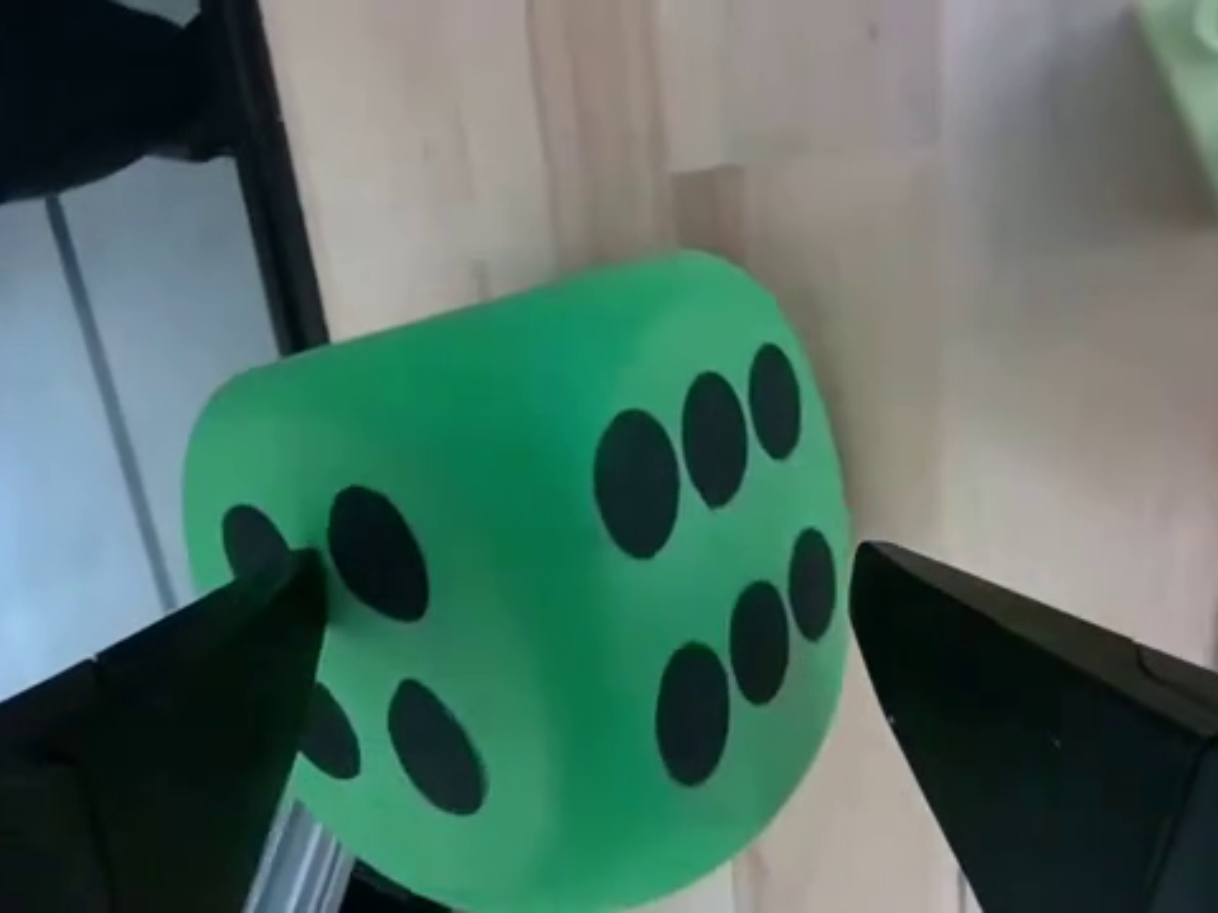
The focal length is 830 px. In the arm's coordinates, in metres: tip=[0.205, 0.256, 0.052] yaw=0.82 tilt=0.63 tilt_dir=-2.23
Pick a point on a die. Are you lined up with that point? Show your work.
Die: at (534, 508)
Spot straight below the gripper: (611, 596)
Gap right in the picture ≈ -0.001 m
Gap up in the picture ≈ 0.019 m
Picture right, in the arm's axes = (cos(yaw), sin(yaw)) = (cos(0.82), sin(0.82)) = (0.682, 0.731)
Picture up, in the arm's axes = (-sin(yaw), cos(yaw)) = (-0.731, 0.682)
Move = gap right · picture right + gap up · picture up = -0.001 · (0.682, 0.731) + 0.019 · (-0.731, 0.682) = (-0.015, 0.012) m
Target = tip + move = (0.205, 0.256) + (-0.015, 0.012) = (0.190, 0.268) m
Distance to move = √((-0.015)² + 0.012²) = 0.019 m
Lined up (within 0.02 m)? 0.019 < 0.02, so yes
